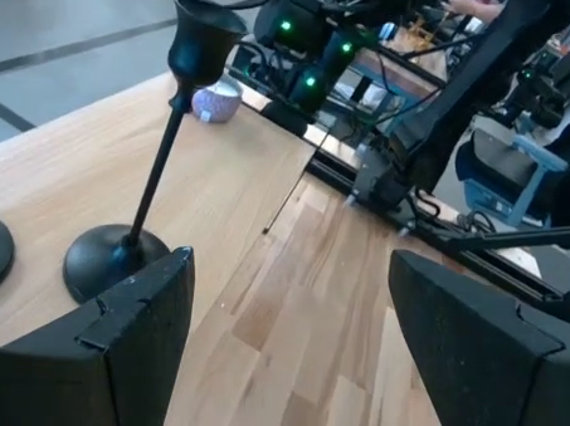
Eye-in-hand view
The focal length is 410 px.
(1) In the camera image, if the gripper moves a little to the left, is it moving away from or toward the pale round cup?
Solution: Toward.
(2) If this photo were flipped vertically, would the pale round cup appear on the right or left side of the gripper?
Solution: Left.
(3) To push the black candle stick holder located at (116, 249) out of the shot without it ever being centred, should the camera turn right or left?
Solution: Right.
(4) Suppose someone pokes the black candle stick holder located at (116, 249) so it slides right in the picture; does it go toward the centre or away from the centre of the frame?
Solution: Toward the centre.
